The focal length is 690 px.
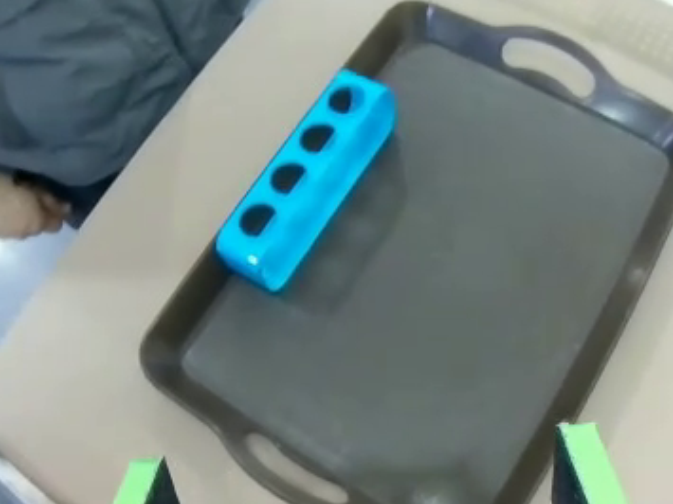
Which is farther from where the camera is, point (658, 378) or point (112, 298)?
point (112, 298)

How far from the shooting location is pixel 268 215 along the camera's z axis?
0.485 meters

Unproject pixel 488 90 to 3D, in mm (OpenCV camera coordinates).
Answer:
(127, -135, 556)

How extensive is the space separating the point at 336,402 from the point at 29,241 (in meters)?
1.406

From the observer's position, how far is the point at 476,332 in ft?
1.574

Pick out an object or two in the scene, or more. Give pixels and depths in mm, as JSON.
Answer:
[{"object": "small blue four-hole tube rack", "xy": [306, 179], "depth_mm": 479}, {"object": "dark brown tray", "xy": [505, 279], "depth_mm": 492}]

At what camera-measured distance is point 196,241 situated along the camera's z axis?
0.542 metres

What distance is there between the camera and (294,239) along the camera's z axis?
1.614ft

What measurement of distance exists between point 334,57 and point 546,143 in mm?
200

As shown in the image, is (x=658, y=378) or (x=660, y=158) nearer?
(x=658, y=378)

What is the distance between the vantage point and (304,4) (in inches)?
24.54

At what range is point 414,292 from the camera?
496mm

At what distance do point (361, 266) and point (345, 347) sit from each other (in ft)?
0.206

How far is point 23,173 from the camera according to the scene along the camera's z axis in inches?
27.39

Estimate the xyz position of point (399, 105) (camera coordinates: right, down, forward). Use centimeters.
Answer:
(5.2, -12.1, 56.0)

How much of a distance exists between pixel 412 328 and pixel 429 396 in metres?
0.051

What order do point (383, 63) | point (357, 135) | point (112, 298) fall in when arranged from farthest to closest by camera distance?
1. point (383, 63)
2. point (112, 298)
3. point (357, 135)

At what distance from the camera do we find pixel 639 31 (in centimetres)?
56.7
